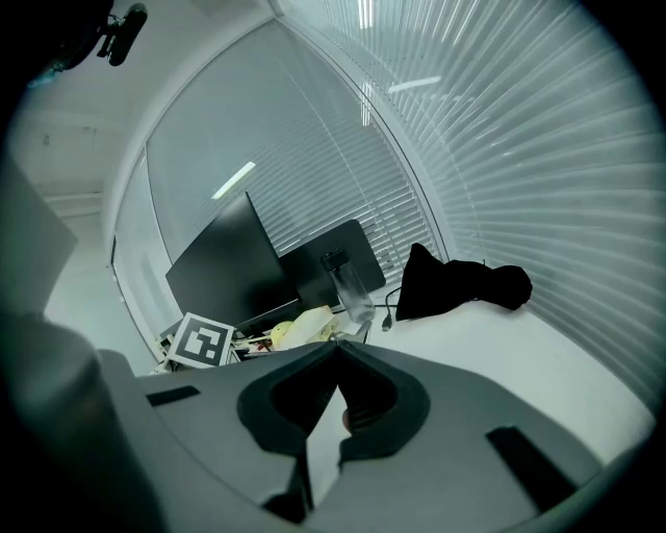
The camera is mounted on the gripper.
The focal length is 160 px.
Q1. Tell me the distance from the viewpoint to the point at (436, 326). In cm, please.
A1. Maybe 25.1 centimetres.

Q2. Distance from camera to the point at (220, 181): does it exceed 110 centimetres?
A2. nope

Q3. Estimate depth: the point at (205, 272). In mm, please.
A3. The depth is 459 millimetres.

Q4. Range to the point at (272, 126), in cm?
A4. The camera is 46.9 centimetres from the point at (272, 126).

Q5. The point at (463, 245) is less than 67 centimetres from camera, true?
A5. yep

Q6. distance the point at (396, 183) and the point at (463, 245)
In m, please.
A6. Straight line: 0.282 metres.

